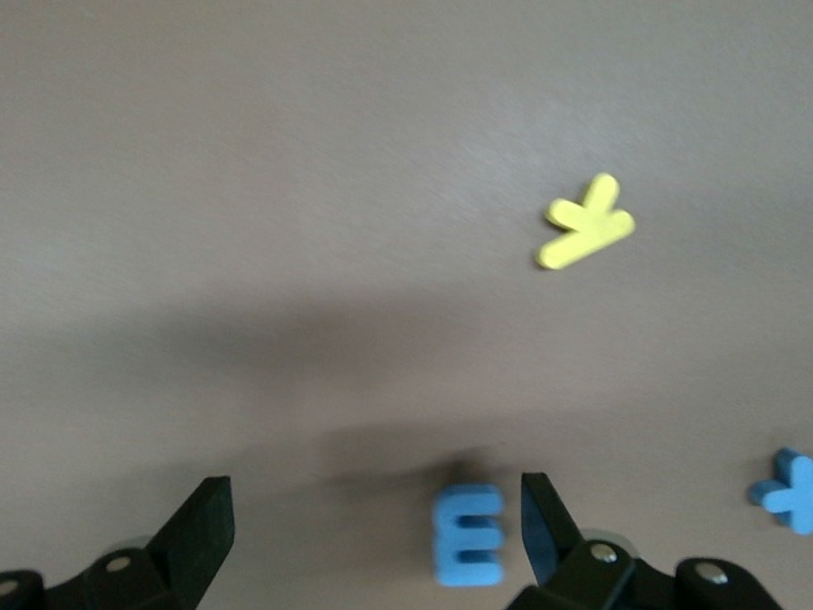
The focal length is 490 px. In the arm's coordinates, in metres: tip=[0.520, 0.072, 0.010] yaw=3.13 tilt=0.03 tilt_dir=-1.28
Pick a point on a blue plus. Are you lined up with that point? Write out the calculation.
Blue plus: pixel (790, 491)
Spot straight below the gripper: (379, 464)
Error right in the picture ≈ 0.149 m
Error up in the picture ≈ -0.008 m
Picture right, in the arm's axes = (cos(yaw), sin(yaw)) = (cos(3.13), sin(3.13)) = (-1.000, 0.012)
Picture up, in the arm's axes = (-sin(yaw), cos(yaw)) = (-0.012, -1.000)
Move = error right × picture right + error up × picture up = 0.149 × (-1.000, 0.012) + (-0.008) × (-0.012, -1.000) = (-0.149, 0.010) m
New position = tip + move = (0.520, 0.072) + (-0.149, 0.010) = (0.371, 0.082) m
Length of the move = √((-0.149)² + 0.010²) = 0.149 m
Lined up (within 0.02 m)? 0.149 ≥ 0.02, so no
